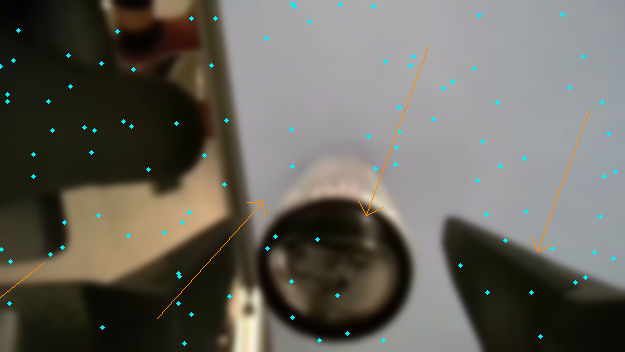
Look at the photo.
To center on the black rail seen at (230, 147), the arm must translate left.
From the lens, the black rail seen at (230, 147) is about 23 centimeters away.
